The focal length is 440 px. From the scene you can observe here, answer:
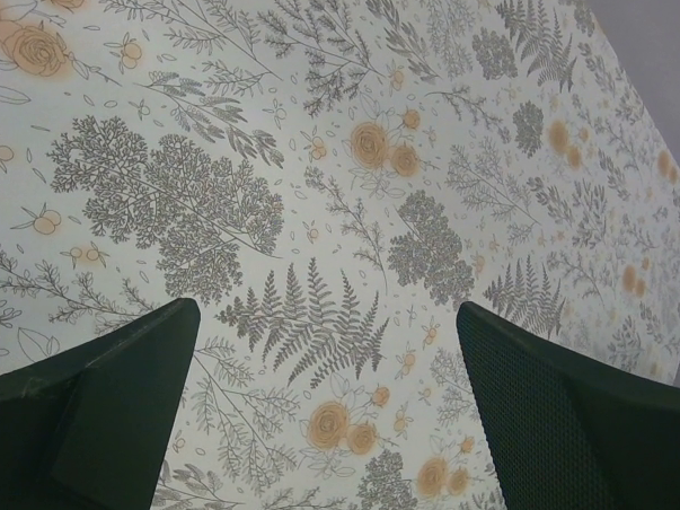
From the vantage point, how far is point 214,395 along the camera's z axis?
0.311 metres

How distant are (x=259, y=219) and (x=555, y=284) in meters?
0.394

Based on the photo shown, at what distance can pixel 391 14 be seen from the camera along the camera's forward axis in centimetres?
38.6

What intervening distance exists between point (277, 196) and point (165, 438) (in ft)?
0.757

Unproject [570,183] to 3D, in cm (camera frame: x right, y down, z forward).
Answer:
(28.5, -8.9, 55.2)

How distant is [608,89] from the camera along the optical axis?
59.5 centimetres

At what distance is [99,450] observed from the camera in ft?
0.285

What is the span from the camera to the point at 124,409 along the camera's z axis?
0.097 metres

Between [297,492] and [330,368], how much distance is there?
102 mm

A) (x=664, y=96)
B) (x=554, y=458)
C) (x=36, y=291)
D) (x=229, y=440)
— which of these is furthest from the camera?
(x=664, y=96)

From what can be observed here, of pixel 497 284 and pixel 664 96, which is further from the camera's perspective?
pixel 664 96

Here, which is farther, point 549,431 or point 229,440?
point 229,440

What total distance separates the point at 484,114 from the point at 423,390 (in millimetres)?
285

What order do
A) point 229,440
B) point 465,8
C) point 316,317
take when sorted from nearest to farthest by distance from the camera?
point 229,440 < point 316,317 < point 465,8

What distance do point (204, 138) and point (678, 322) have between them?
0.826 meters

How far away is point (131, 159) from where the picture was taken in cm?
27.4

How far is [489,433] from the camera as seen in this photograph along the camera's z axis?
0.395 ft

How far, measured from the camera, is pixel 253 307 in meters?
0.324

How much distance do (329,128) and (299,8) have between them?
92 mm

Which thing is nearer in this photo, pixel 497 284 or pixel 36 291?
pixel 36 291

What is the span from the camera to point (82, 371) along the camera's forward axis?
8.2cm

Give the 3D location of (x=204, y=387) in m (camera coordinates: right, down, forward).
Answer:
(-0.095, 0.093, 0.307)

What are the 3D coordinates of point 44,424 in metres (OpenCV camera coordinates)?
(-0.048, 0.027, 0.069)
